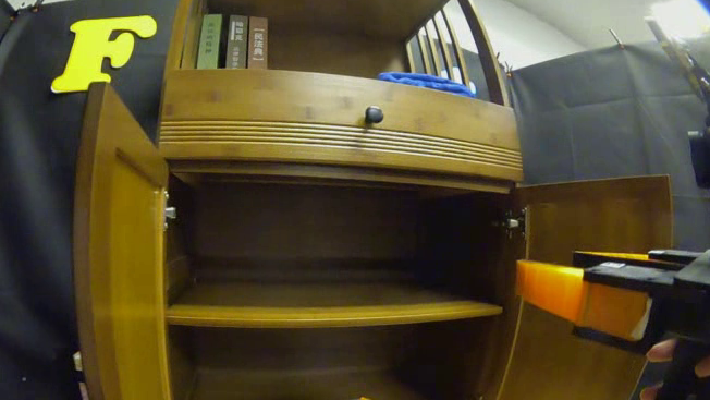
<question>Estimate depth: the point at [180, 16]. Give it in cm. Return JSON.</question>
<answer>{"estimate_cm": 46.2}</answer>
<question>I want to know how far the point at [316, 368] is from the camera. Give it in cm. Return JSON.</question>
<answer>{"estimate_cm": 81.4}</answer>
<question>Depth-wise, the point at [476, 233] or the point at [216, 136]: which comes first? Return JSON.</question>
<answer>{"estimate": "point at [216, 136]"}</answer>
